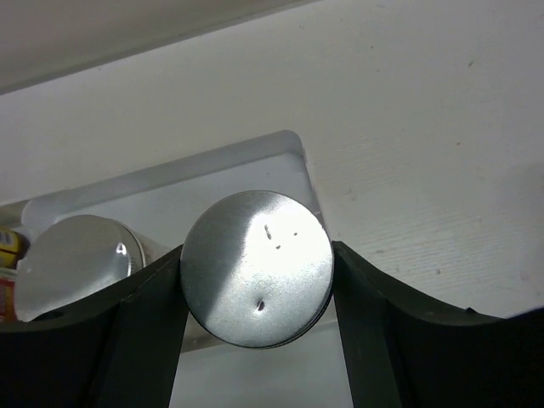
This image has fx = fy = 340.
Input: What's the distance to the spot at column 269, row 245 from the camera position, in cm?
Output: 11.6
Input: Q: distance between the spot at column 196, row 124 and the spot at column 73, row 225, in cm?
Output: 22.1
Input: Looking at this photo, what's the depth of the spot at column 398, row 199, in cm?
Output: 28.9
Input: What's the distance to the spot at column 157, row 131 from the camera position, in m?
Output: 0.358
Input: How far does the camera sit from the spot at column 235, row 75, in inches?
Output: 14.5
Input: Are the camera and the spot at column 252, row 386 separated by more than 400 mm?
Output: nope
